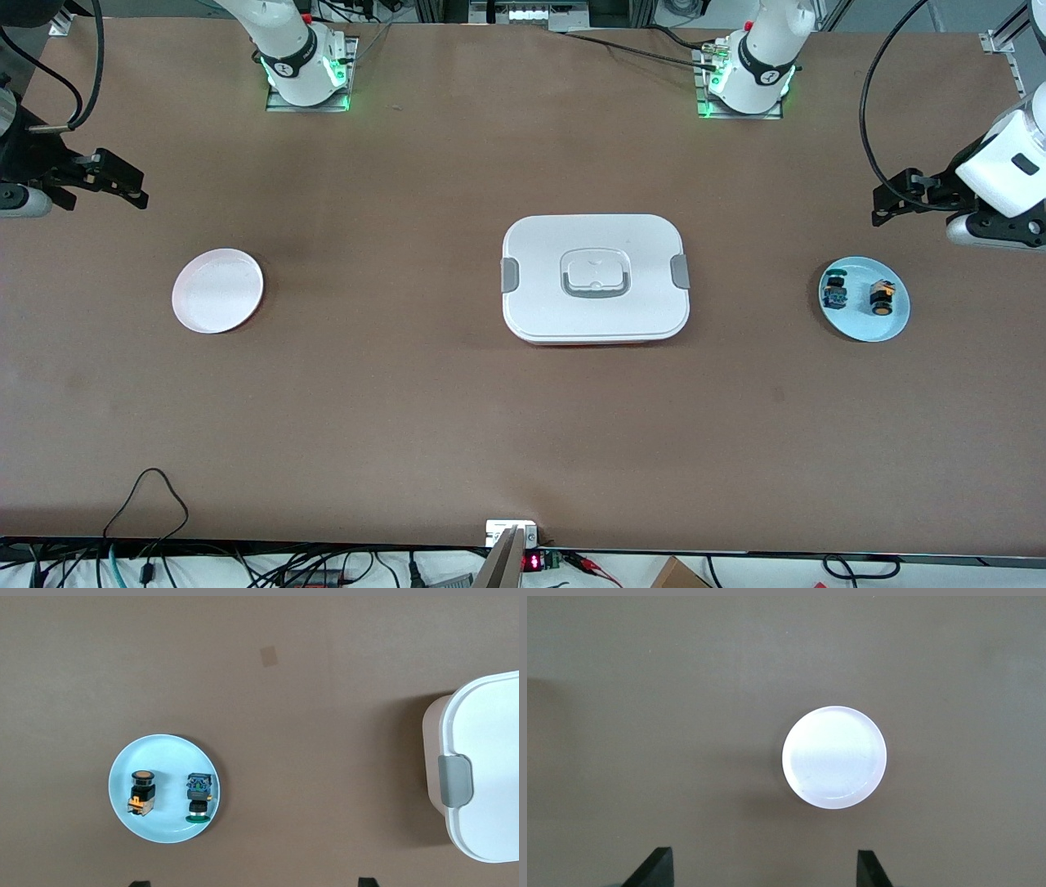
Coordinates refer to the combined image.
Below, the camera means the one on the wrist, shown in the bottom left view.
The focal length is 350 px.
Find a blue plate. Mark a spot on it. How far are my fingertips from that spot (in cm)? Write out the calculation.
Where the fingertips would meet: pixel (256, 886), depth ≈ 16.4 cm
Blue plate: pixel (167, 756), depth ≈ 57.6 cm
Forward = object depth − fingertip depth = 57.6 − 16.4 = 41.2 cm
Right of the fingertips ≈ -17.4 cm
Down from the fingertips ≈ -5.9 cm
Total distance = √(forward² + right² + down²) = √(41.2² + (-17.4)² + (-5.9)²) = 45.1 cm
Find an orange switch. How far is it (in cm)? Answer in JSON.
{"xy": [140, 792], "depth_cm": 55.2}
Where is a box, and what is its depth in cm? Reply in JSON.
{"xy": [510, 769], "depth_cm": 41.7}
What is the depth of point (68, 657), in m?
0.557
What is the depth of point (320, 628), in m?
0.544
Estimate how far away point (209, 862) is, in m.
0.608
